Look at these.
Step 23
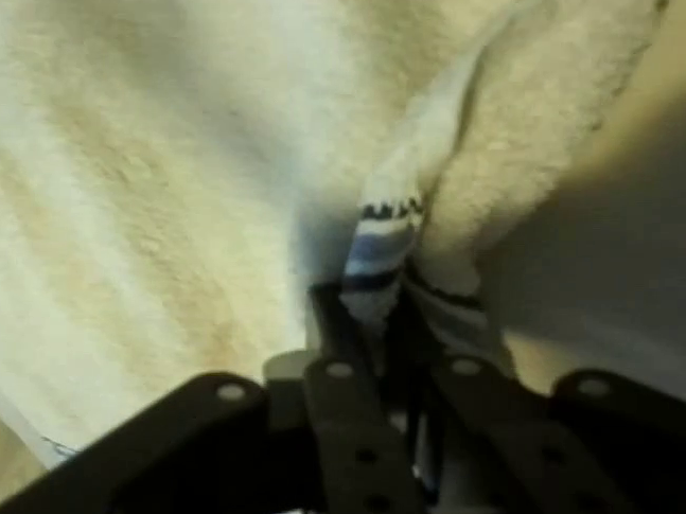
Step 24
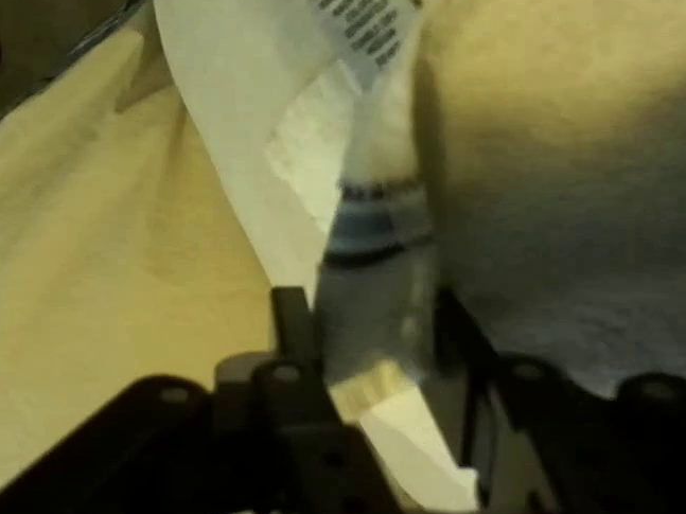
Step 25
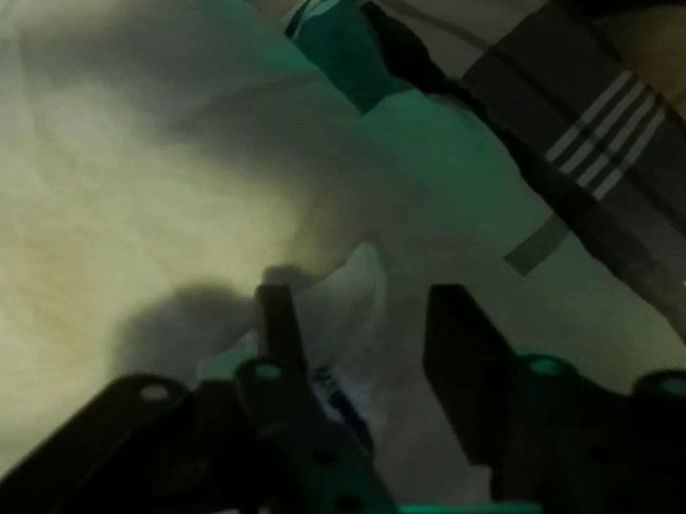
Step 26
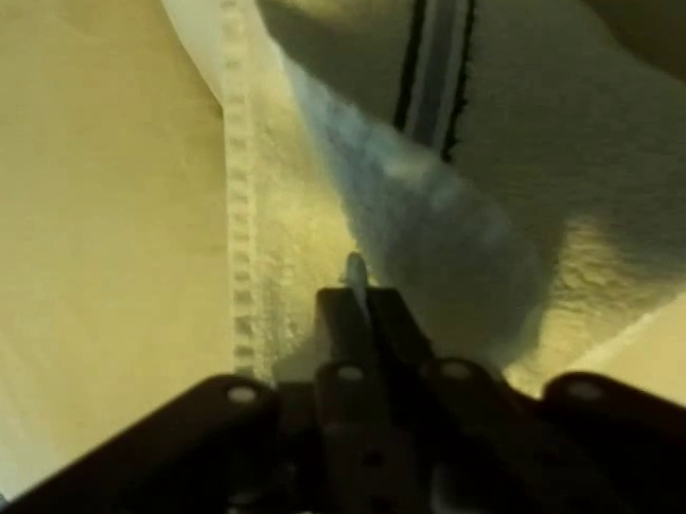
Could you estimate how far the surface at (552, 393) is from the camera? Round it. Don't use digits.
Thirteen centimetres
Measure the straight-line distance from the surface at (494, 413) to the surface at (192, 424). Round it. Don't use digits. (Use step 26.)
Four centimetres
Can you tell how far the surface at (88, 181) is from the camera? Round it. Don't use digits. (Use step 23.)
Twenty centimetres
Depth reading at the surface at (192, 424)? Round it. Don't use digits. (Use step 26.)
Eleven centimetres
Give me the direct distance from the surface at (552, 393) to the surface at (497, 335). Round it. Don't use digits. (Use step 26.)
Six centimetres
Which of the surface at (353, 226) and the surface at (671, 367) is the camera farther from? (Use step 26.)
The surface at (671, 367)
